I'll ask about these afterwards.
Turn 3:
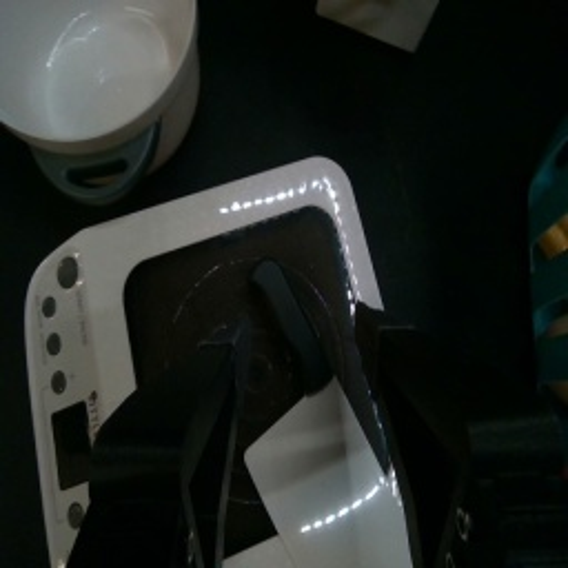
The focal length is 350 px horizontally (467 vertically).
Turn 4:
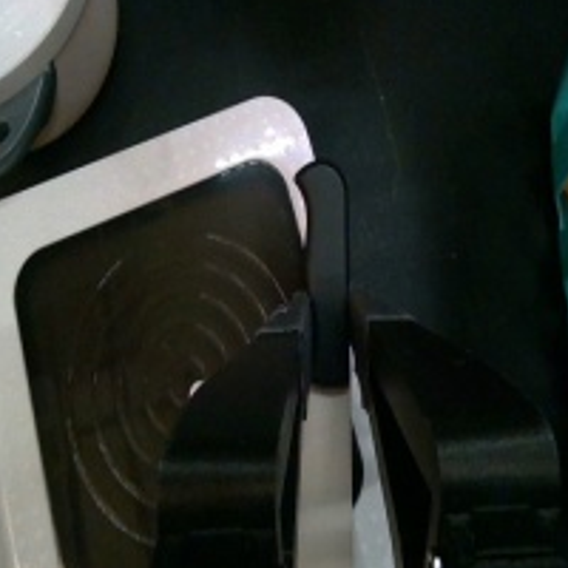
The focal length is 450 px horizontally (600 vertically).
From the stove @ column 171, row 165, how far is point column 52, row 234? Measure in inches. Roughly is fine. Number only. 2
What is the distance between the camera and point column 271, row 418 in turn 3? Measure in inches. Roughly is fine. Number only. 7
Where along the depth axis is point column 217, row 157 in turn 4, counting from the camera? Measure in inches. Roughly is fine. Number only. 8
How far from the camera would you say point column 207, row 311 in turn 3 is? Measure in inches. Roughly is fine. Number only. 7
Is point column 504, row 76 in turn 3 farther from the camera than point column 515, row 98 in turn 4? yep
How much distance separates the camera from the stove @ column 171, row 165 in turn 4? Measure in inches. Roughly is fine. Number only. 8
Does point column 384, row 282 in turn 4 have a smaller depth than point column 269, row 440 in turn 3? nope
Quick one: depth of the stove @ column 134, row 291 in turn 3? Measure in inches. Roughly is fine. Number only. 7
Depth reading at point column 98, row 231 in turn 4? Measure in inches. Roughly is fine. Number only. 8
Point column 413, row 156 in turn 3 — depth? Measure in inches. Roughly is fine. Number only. 9
